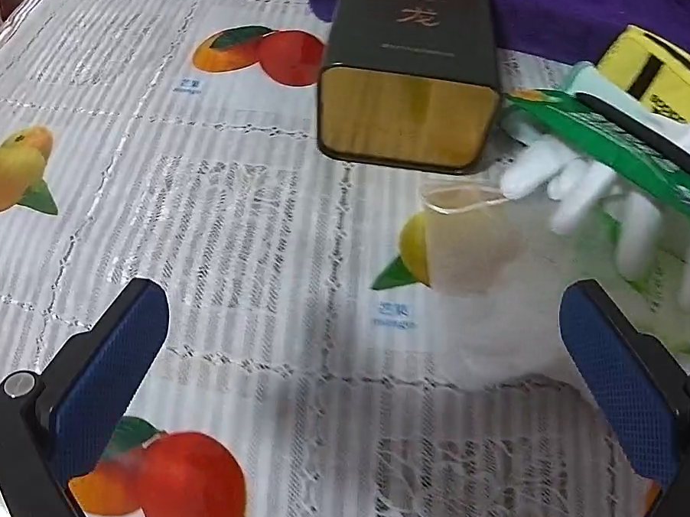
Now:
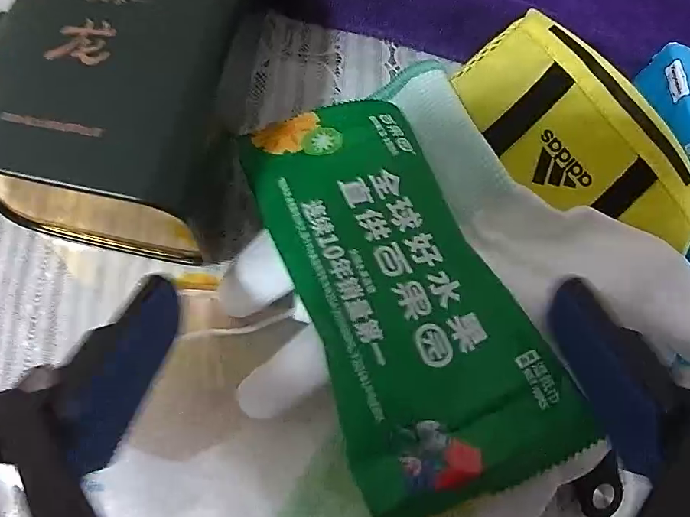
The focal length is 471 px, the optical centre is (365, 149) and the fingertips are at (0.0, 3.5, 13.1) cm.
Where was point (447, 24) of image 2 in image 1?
[577, 43]
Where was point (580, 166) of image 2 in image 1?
[676, 113]
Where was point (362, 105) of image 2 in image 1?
[554, 86]
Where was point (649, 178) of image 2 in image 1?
out of view
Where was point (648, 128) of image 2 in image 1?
out of view
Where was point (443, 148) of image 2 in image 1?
[613, 99]
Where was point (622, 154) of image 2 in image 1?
out of view
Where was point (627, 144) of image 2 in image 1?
out of view
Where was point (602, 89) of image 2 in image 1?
[680, 65]
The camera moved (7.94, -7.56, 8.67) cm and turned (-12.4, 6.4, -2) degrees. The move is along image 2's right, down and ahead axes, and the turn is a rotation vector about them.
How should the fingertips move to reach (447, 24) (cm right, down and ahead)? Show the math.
Same point in image 1: (577, 43)
Lens distortion: too large to triangulate
Depth ≈ 19.3 cm
Right of the camera ≈ 3.5 cm
Down from the camera ≈ -5.3 cm
From the fingertips = (right, down, depth) - fingertips = (3.5, -5.3, 19.3) - (0.0, 3.5, 13.1) = (3.5, -8.8, 6.2) cm
Would the fingertips close on that exact spot? no
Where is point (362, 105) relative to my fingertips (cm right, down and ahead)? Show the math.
Same point in image 1: (554, 86)
Lens distortion: too large to triangulate
Depth ≈ 14.9 cm
Right of the camera = (x - centre x) * depth / focal length = (362 - 365) * 14.9 / 471 = -0.1 cm
Down from the camera = (y - centre y) * depth / focal length = (105 - 149) * 14.9 / 471 = -1.4 cm
From the fingertips = (right, down, depth) - fingertips = (-0.1, -1.4, 14.9) - (0.0, 3.5, 13.1) = (-0.1, -4.9, 1.8) cm
Would the fingertips close on that exact spot? no
